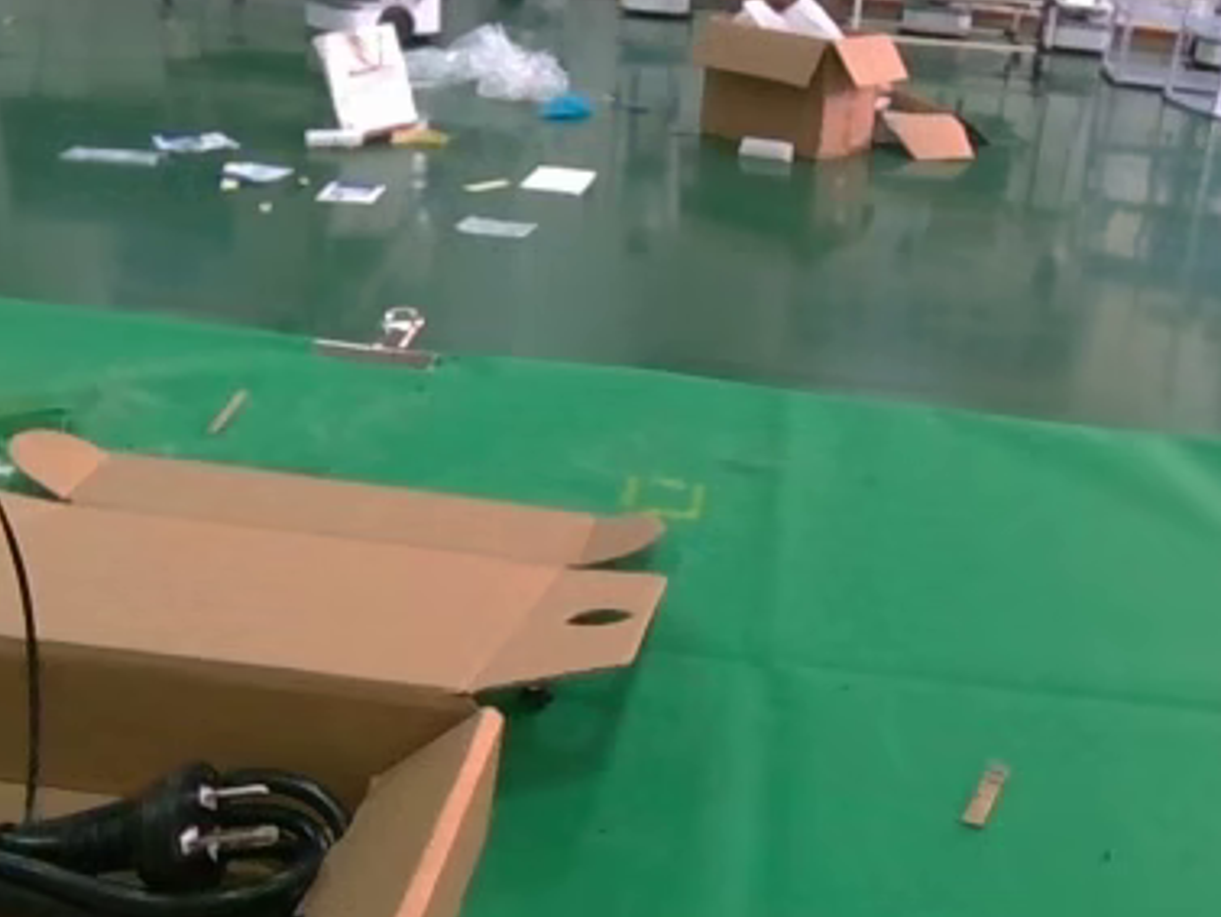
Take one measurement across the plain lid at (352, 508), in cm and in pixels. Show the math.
True span ≈ 29.2 cm
Edge pixels: (15, 460), (646, 550)
Span in the image = sqrt((646 - 15)^2 + (550 - 460)^2) = 637 px
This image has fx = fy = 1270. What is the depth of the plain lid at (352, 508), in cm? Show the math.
Distance from the camera = focal length * true span / span in the image = 1270 * 29.2 / 637 = 58.2 cm
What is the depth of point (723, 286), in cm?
322.9
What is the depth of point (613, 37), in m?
5.671
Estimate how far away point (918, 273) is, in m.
3.426
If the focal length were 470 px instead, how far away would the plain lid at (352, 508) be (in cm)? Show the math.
Distance from the camera = focal length * true span / span in the image = 470 * 29.2 / 637 = 21.5 cm
